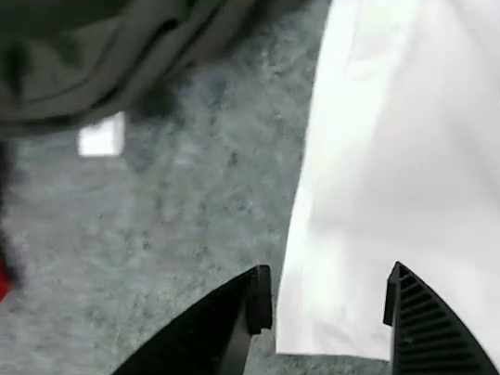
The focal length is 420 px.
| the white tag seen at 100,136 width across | 1.1 cm. |
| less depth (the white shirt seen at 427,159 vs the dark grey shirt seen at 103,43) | The dark grey shirt. |
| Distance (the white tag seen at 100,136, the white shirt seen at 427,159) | 10.9 cm. |
